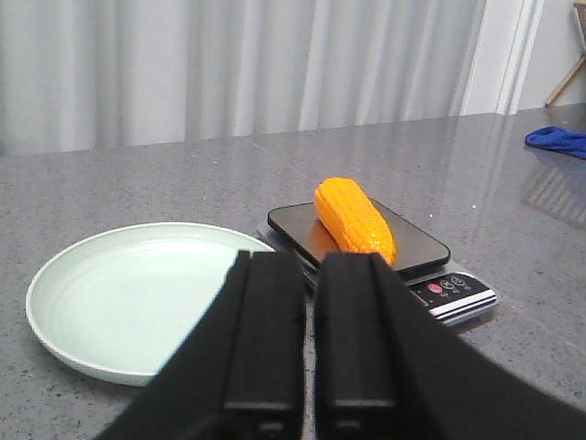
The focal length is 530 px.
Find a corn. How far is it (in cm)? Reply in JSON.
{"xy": [348, 212], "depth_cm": 47.0}
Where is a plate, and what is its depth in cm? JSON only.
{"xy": [114, 302], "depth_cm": 41.5}
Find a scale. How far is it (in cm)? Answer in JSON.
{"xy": [454, 296], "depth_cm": 44.3}
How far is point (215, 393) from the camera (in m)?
0.069
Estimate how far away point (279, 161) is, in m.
0.777
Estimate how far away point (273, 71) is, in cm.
84.1
